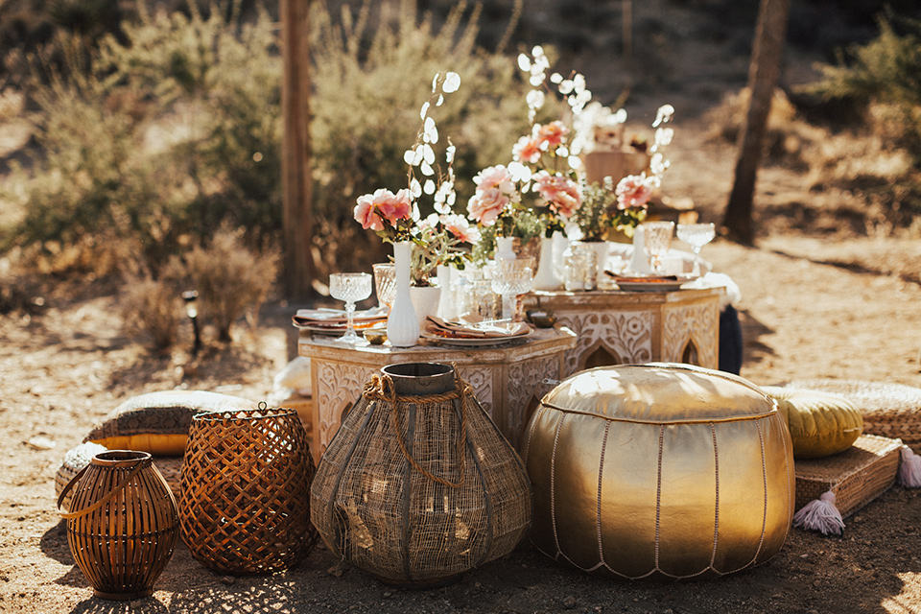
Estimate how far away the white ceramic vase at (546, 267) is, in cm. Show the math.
Endpoints: (547, 238), (547, 290)
True size: about 27.0 cm
Size in pixels = 290 - 238 = 52 px
Focal length: about 860 px
Distance = focal length * true size / size in pixels = 860 * 27.0 / 52 = 446.5 cm
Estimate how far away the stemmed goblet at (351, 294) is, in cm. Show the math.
Endpoints: (350, 272), (350, 343)
True size: about 28.8 cm
Size in pixels = 343 - 272 = 71 px
Distance = focal length * true size / size in pixels = 860 * 28.8 / 71 = 348.8 cm
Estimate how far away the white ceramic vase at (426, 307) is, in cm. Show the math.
Endpoints: (424, 286), (424, 329)
True size: about 18.4 cm
Size in pixels = 329 - 286 = 43 px
Distance = focal length * true size / size in pixels = 860 * 18.4 / 43 = 368.0 cm
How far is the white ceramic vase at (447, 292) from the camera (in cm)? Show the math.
Endpoints: (448, 266), (447, 320)
True size: about 24.6 cm
Size in pixels = sqrt((448 - 447)^2 + (320 - 266)^2) = 54 px
Distance = focal length * true size / size in pixels = 860 * 24.6 / 54 = 391.8 cm
